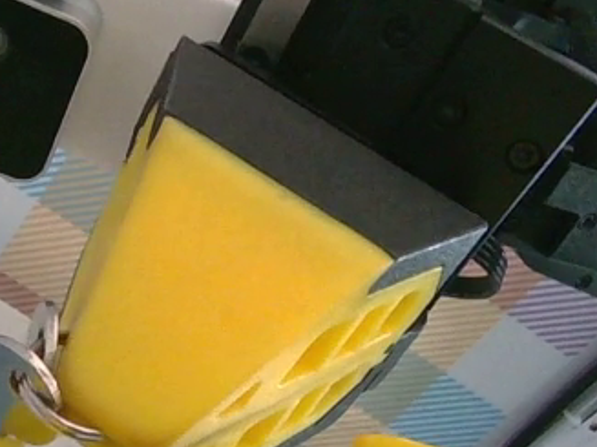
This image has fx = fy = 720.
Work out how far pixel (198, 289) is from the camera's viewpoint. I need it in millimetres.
The camera is 82 mm from pixel (198, 289).
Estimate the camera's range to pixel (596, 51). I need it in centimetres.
About 21.3 cm.
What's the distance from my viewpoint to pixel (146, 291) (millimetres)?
Maybe 81 mm.
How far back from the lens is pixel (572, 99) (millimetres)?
About 130 mm from the camera.
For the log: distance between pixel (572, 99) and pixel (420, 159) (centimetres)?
Straight line: 2.7 cm.
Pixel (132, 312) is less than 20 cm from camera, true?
yes
